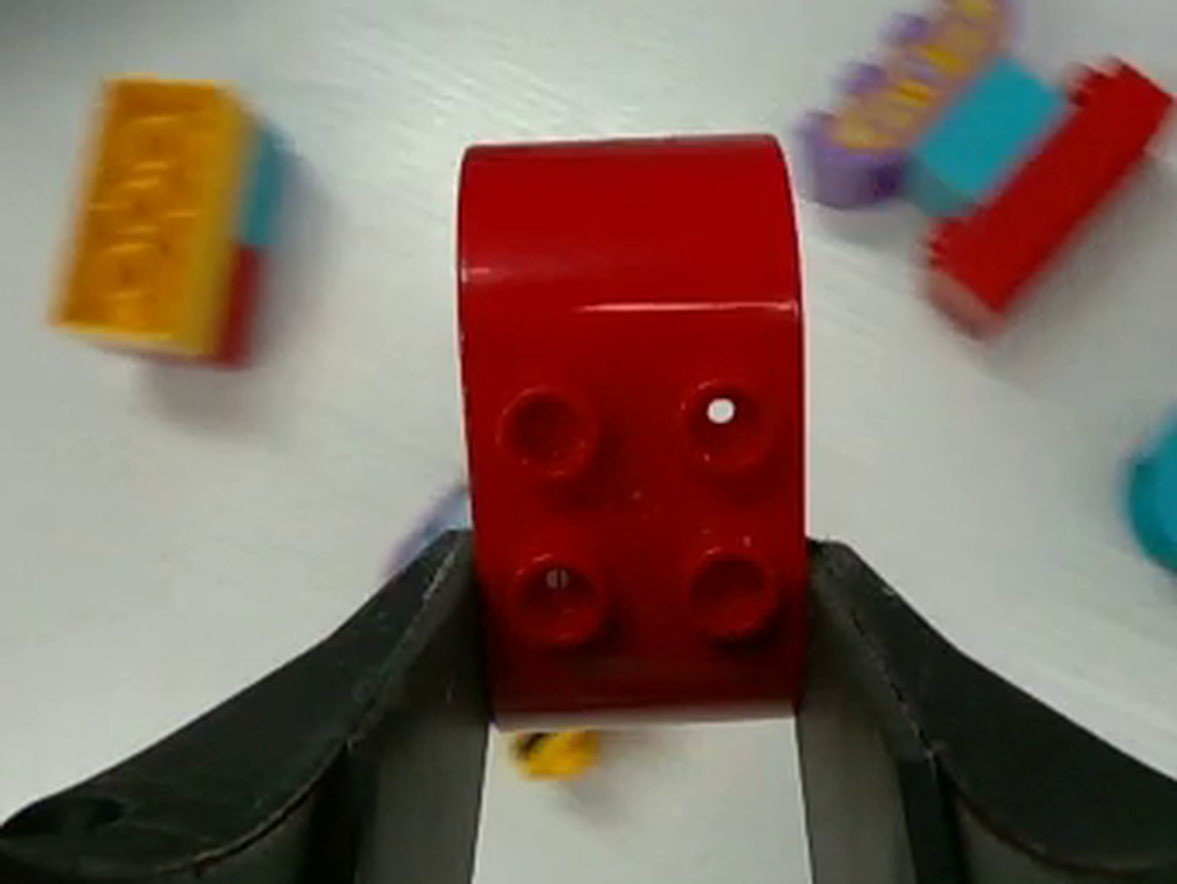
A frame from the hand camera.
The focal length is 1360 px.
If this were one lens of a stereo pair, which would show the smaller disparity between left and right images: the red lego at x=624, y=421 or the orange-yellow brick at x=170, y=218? the orange-yellow brick
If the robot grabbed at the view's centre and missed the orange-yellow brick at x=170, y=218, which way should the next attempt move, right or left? left
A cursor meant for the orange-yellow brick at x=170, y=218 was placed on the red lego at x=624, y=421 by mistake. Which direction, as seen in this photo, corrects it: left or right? left
